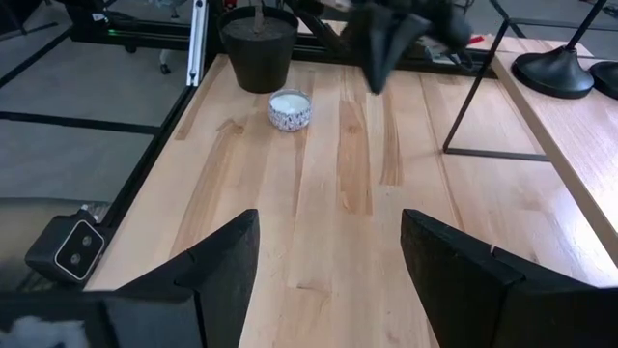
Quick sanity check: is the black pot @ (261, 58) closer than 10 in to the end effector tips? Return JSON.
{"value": false}
